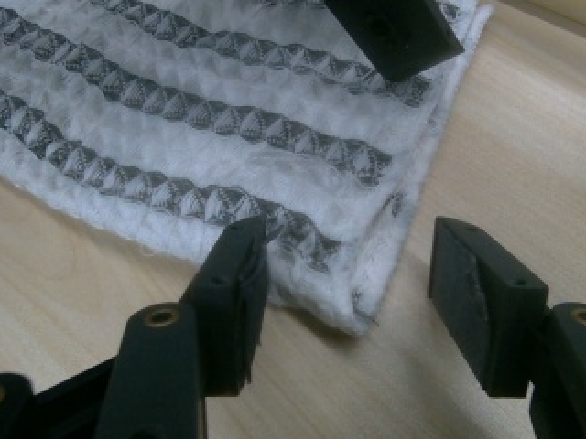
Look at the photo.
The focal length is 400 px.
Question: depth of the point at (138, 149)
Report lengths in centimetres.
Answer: Roughly 13.8 centimetres from the viewpoint.

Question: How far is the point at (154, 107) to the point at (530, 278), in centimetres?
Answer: approx 13.0 centimetres

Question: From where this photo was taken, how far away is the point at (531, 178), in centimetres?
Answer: It's 12.0 centimetres away.

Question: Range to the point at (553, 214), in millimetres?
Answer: It's 114 millimetres away.

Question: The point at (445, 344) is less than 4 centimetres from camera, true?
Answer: no

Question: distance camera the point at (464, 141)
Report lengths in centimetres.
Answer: Close to 12.9 centimetres.

